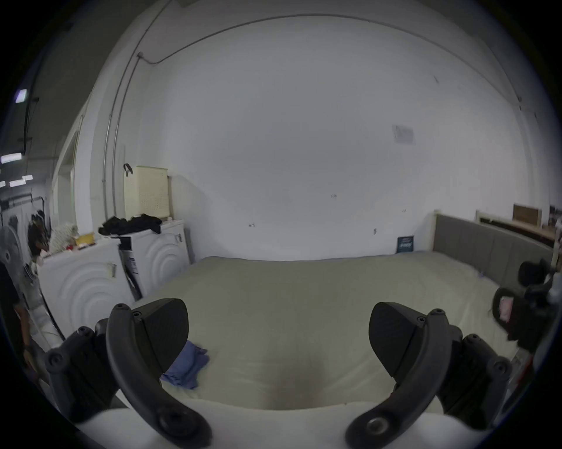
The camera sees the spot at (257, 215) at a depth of 128.7 cm.
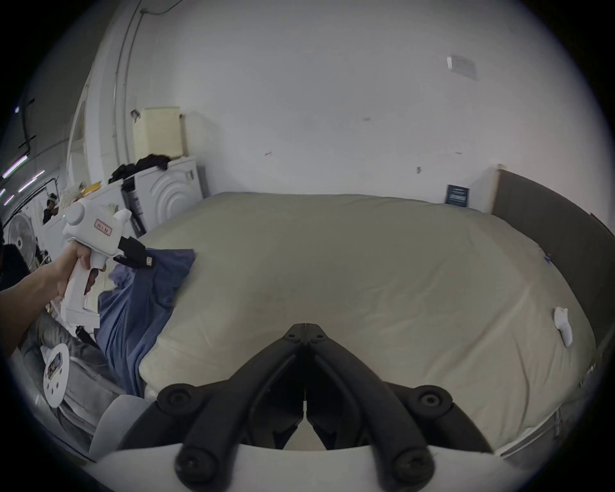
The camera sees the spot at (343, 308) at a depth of 33.1 cm.
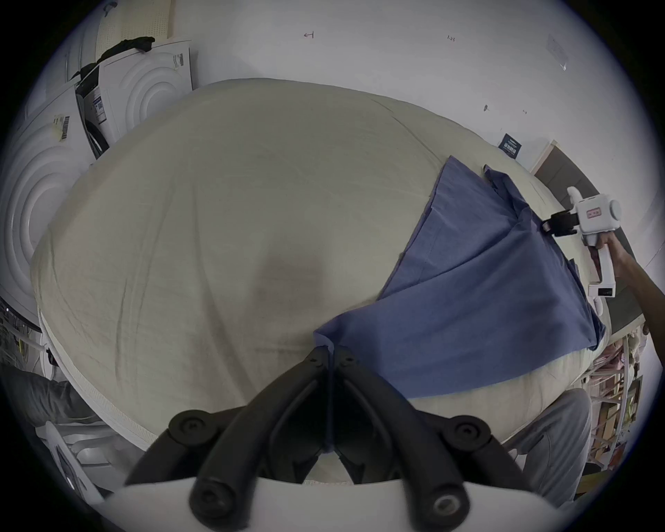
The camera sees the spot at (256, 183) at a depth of 18.6 cm.
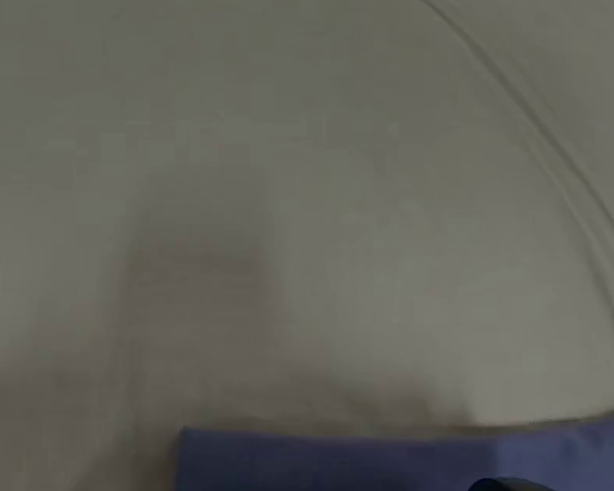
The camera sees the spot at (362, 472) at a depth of 11.1 cm.
